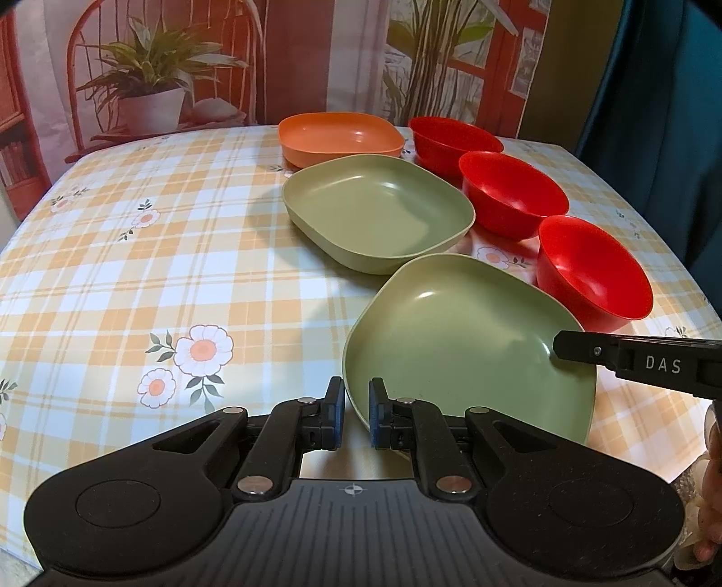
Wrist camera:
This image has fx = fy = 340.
(1) Say the depth of the spot at pixel column 229, row 238. I need it in inches.
Solution: 10.1 inches.
(2) Depth of the orange plate at column 341, row 138 from the viewer in inches?
Solution: 15.5 inches.
(3) what is distance of the spot at pixel column 217, row 281 to the camera
I need it in inches.
Solution: 8.9 inches.
(4) Is the spot at pixel column 560, row 449 nearer to the camera than the spot at pixel column 164, row 79, or the other way round?
Solution: The spot at pixel column 560, row 449.
(5) What's the z-distance of the spot at pixel column 417, row 118 from the camera in inches?
Solution: 14.1 inches.
